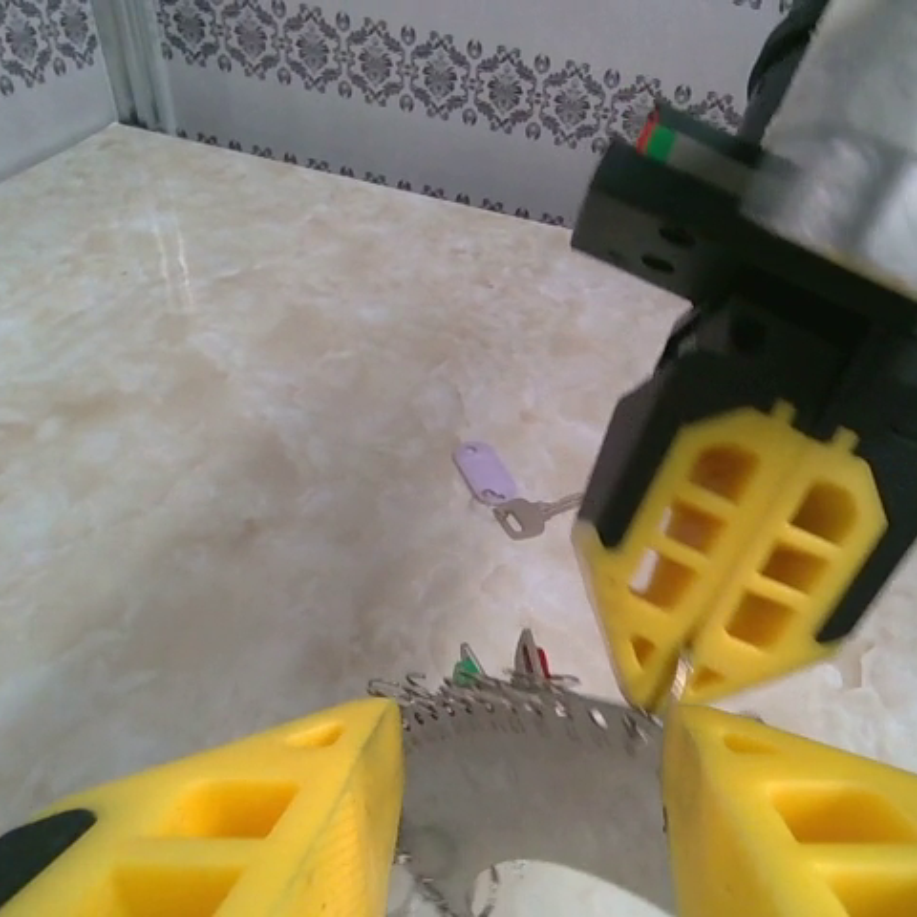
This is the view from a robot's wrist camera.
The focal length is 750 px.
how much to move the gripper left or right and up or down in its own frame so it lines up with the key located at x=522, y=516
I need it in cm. 0.6 centimeters to the left, 12.3 centimeters down
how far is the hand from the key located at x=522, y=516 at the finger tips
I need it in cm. 29.5 centimeters
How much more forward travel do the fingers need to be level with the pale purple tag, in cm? 28.6 centimeters
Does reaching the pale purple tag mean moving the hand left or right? left
